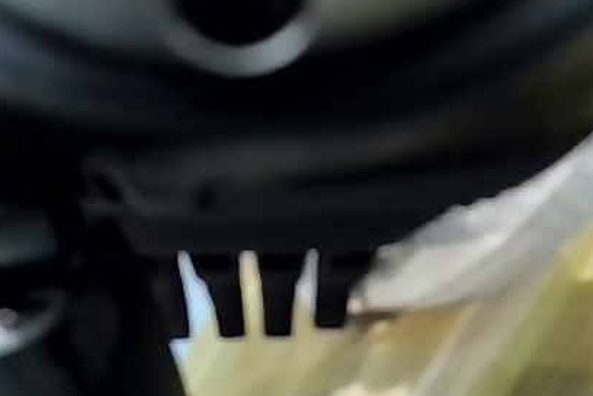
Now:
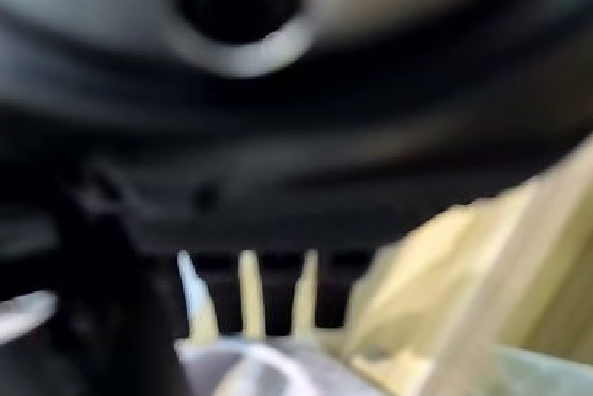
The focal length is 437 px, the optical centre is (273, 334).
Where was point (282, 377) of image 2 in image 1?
out of view
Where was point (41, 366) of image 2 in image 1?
on the gripper
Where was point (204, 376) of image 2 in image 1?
out of view
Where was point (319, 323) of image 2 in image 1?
on the gripper
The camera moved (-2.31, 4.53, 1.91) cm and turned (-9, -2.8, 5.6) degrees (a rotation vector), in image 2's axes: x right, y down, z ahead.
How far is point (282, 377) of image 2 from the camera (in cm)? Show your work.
Match in image 1: out of view, so can't triangulate
Estimated depth ≈ 12.7 cm
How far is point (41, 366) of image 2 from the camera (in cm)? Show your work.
Match in image 1: it moves with the camera, so can't triangulate
Estimated depth ≈ 4.7 cm
